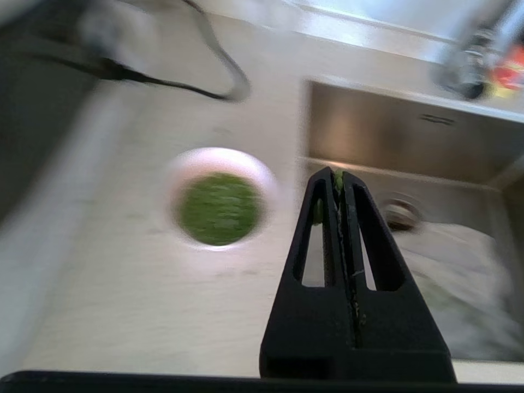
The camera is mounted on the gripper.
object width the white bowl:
13 cm
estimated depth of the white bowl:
43 cm
